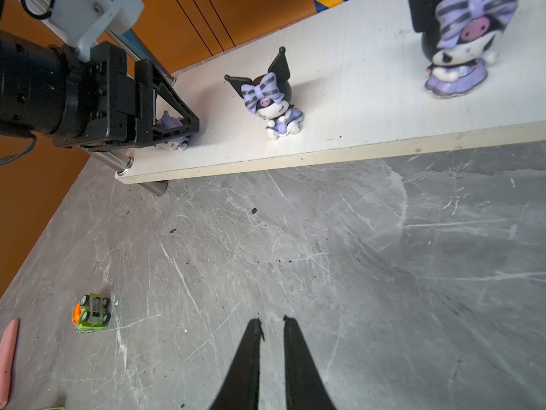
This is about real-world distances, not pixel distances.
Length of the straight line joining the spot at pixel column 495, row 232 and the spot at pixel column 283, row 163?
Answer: Around 16.2 centimetres, point to point.
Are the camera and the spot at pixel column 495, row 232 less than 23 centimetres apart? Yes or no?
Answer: Yes
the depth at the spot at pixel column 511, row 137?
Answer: The spot at pixel column 511, row 137 sits about 13.1 centimetres away.
